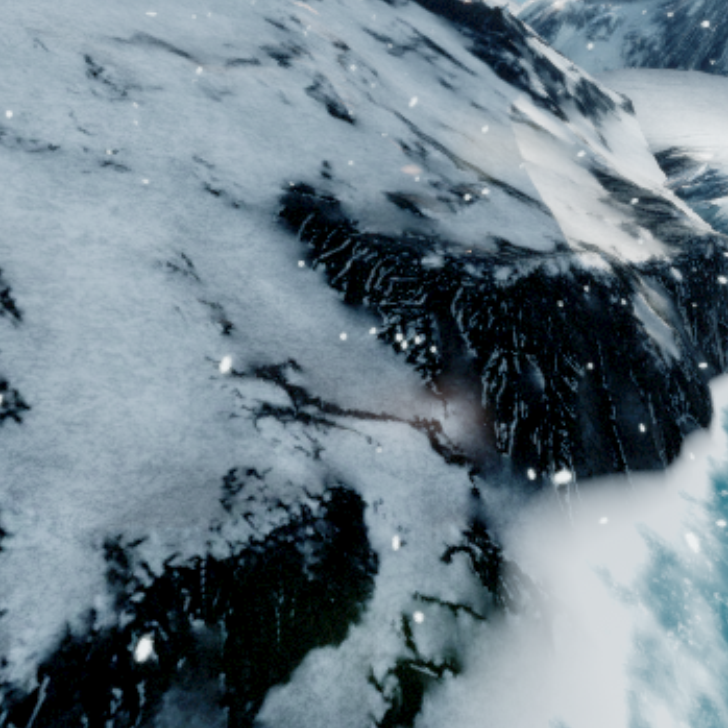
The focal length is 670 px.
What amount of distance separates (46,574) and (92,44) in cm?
601

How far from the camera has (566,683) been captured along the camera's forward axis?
5.07 meters

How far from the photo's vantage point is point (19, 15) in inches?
285

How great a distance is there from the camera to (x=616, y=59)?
23.2 meters

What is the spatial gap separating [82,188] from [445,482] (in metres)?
3.89

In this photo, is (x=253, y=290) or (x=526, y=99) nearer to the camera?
(x=253, y=290)

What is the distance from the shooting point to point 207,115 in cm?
753

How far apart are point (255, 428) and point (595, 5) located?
25807 mm

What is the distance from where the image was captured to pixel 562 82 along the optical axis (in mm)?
17329

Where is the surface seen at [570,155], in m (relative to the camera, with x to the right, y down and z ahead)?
(4.38, -4.42, 13.20)

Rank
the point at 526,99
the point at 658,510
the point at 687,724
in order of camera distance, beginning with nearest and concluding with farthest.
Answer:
the point at 687,724, the point at 658,510, the point at 526,99

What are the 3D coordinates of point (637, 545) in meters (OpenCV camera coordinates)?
(2.70, 1.76, 6.54)

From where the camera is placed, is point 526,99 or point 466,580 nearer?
point 466,580

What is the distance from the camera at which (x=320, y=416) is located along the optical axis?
533 centimetres

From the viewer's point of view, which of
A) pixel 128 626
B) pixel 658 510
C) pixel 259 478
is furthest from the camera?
pixel 658 510

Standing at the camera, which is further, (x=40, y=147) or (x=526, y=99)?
(x=526, y=99)

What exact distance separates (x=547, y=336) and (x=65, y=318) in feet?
14.5

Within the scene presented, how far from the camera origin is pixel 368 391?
19.1 feet

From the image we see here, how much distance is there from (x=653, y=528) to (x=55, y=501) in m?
5.48

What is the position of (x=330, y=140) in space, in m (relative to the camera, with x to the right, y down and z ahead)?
(-0.41, -2.88, 8.41)

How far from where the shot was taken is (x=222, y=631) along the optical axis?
13.0ft

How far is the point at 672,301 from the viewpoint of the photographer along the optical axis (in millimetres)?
9740

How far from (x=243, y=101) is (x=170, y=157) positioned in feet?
6.07
